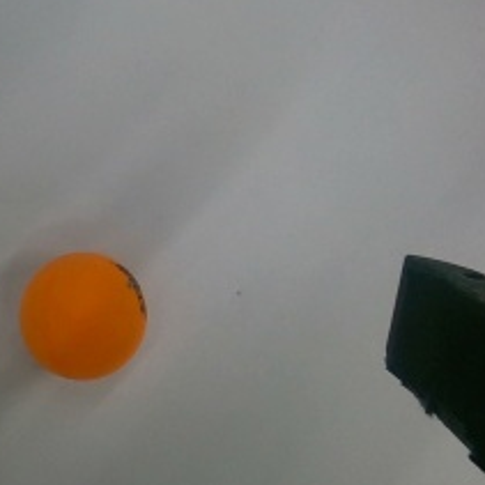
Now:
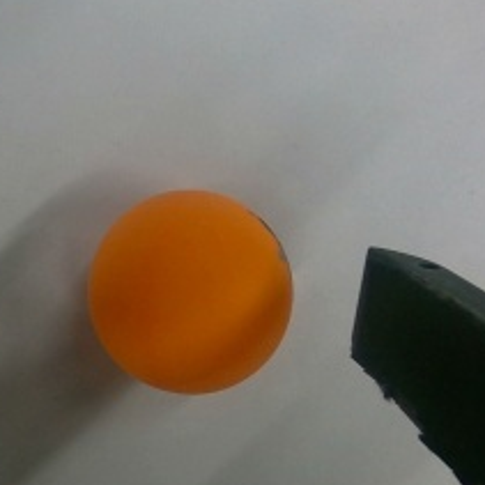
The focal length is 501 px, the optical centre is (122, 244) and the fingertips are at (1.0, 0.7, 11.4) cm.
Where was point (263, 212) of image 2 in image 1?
[124, 260]
